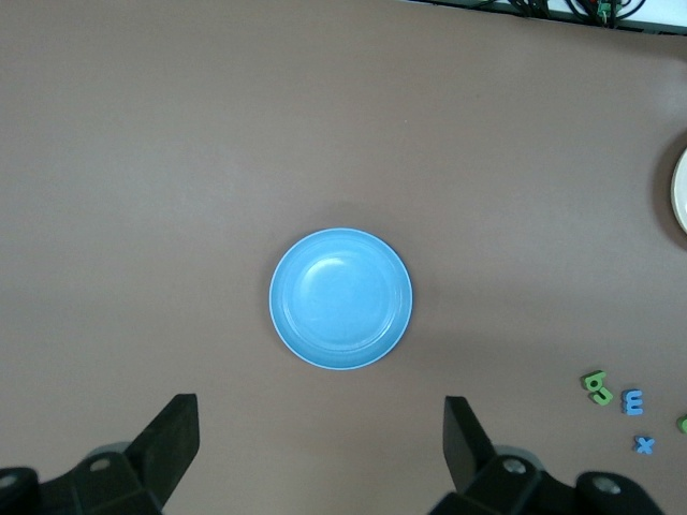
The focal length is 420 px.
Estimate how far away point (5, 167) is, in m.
0.59
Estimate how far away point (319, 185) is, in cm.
59.8
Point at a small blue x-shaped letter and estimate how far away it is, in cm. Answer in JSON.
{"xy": [642, 447], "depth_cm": 62.5}
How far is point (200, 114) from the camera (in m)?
0.59
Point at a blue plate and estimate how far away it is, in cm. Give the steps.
Position in the image: (339, 290)
Edge pixels: (269, 299), (411, 299)
Span in pixels = 411 - 269 = 142 px
Real span ≈ 19.9 cm
Depth = focal length · real span / span in pixels = 420 · 19.9 / 142 = 58.9 cm
